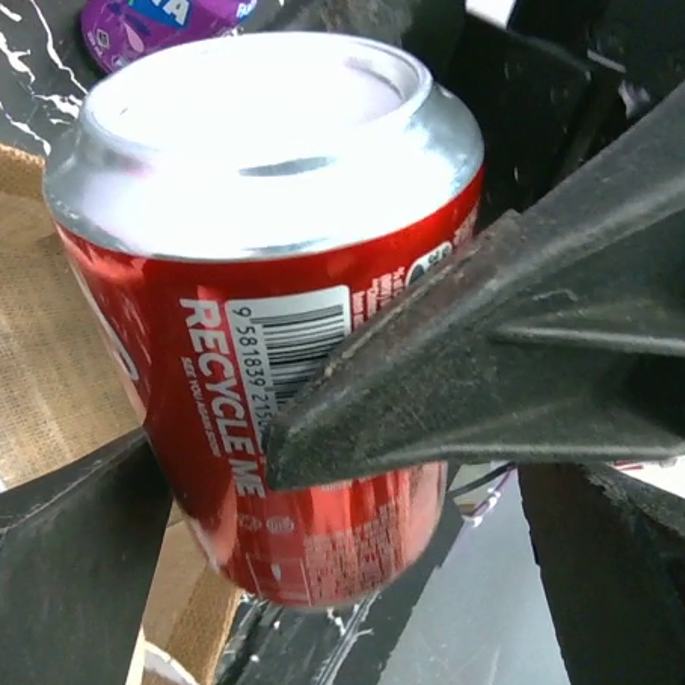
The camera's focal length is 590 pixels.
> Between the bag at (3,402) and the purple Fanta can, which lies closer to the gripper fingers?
The bag
